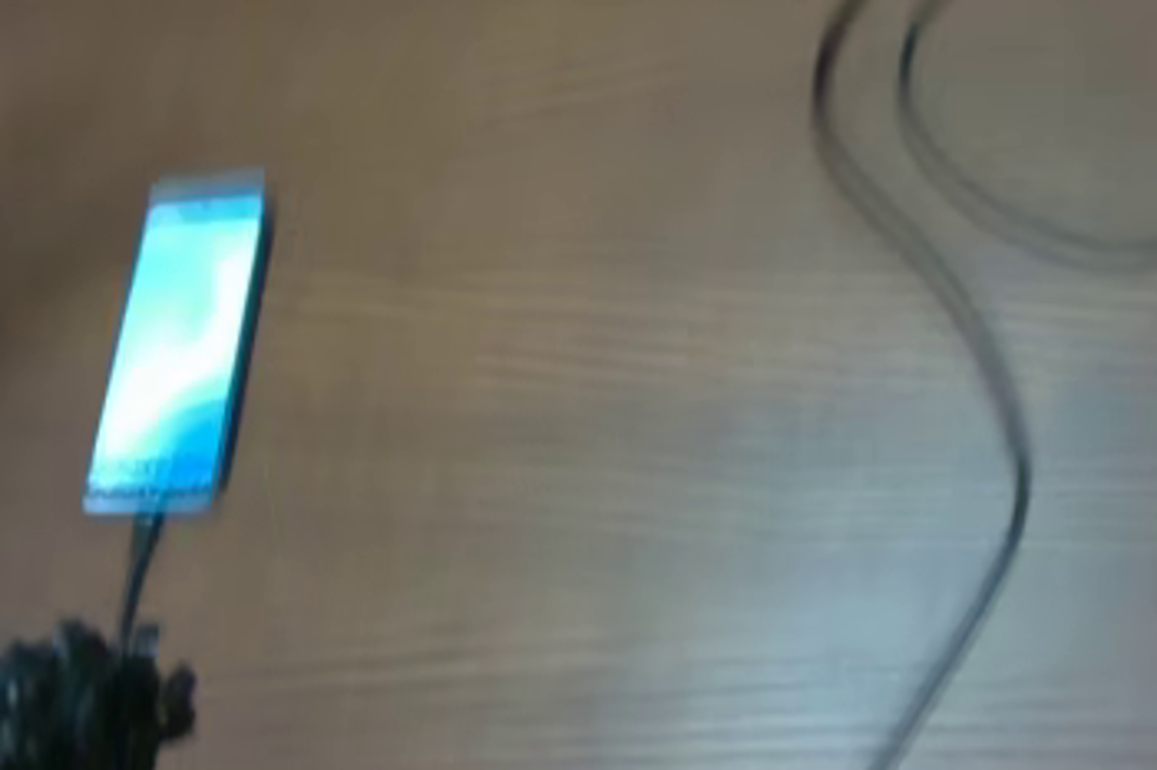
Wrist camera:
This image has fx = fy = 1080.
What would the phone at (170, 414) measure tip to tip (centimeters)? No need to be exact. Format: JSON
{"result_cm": 18}
